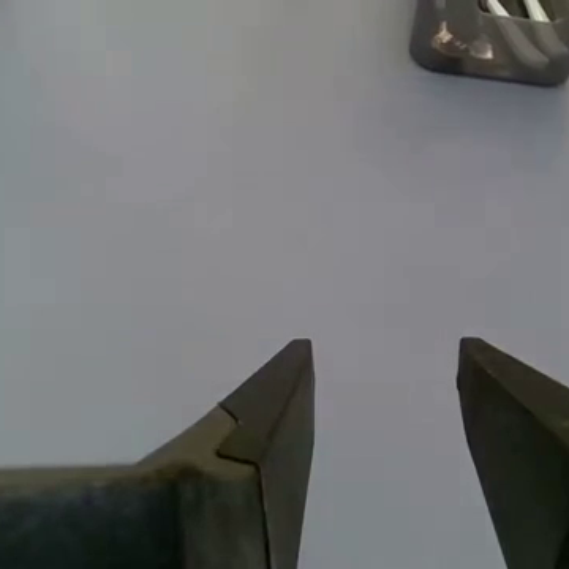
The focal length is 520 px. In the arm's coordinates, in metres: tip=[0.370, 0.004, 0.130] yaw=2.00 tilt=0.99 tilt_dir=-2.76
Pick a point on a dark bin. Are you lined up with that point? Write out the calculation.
Dark bin: pixel (508, 38)
Going straight down, the gripper lands at: (329, 517)
Offset right in the image ~ 0.116 m
Offset up in the image ~ 0.298 m
Image right, in the arm's axes = (cos(yaw), sin(yaw)) = (cos(2.00), sin(2.00)) = (-0.416, 0.909)
Image up, in the arm's axes = (-sin(yaw), cos(yaw)) = (-0.909, -0.416)
Move = offset right * image right + offset up * image up = 0.116 * (-0.416, 0.909) + 0.298 * (-0.909, -0.416) = (-0.319, -0.019) m
Target = tip + move = (0.370, 0.004) + (-0.319, -0.019) = (0.051, -0.015) m
Length of the move = sqrt((-0.319)**2 + (-0.019)**2) = 0.320 m
Lined up (within 0.02 m)? 0.320 >= 0.02, so no
